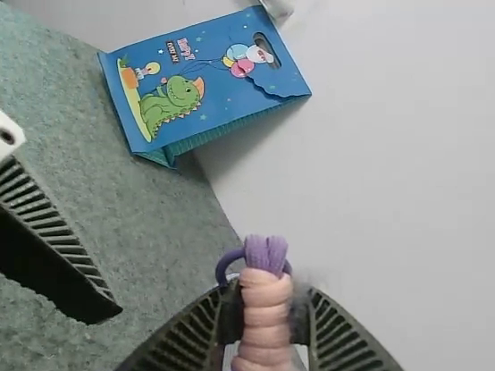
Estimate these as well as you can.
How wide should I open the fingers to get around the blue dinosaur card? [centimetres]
26.7 centimeters
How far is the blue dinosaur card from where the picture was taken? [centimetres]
59.8 centimeters
